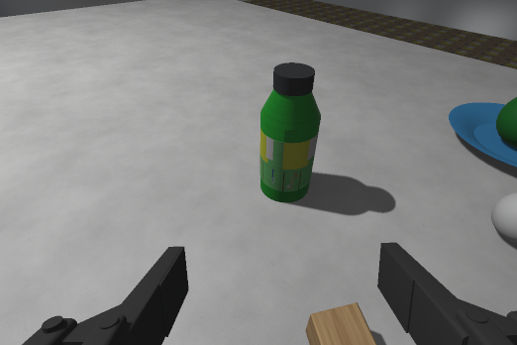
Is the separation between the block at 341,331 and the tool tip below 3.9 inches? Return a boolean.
true
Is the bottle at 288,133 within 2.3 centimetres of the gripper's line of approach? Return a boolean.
false
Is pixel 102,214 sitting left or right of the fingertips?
left
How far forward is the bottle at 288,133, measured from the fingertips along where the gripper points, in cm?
~9.7 centimetres
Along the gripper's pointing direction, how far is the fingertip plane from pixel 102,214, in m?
~0.117 metres
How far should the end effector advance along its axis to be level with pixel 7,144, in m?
~0.205 metres
